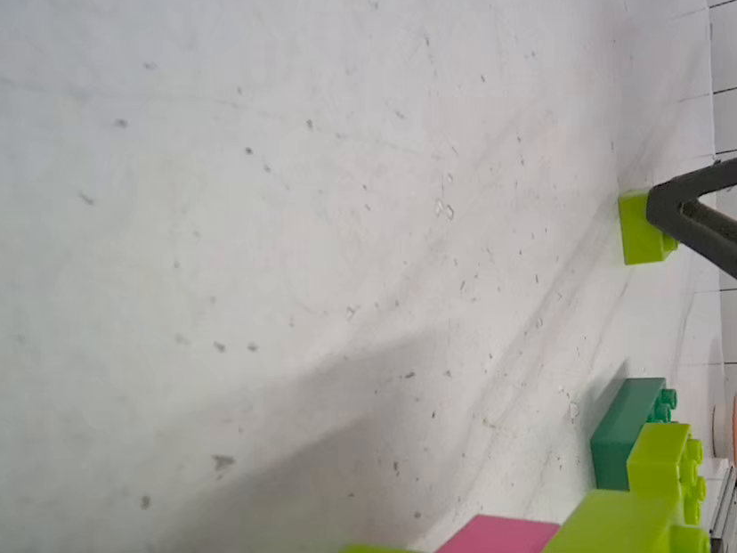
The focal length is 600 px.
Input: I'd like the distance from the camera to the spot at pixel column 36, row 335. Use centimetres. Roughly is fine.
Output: 8cm
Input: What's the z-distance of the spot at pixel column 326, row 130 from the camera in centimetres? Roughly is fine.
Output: 12cm
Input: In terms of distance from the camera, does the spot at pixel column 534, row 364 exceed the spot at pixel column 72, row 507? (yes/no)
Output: yes
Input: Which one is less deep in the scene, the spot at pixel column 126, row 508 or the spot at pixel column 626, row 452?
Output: the spot at pixel column 126, row 508
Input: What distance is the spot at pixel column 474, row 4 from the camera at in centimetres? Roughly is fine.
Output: 17cm
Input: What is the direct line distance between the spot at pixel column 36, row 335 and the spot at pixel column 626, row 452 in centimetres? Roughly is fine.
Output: 21cm
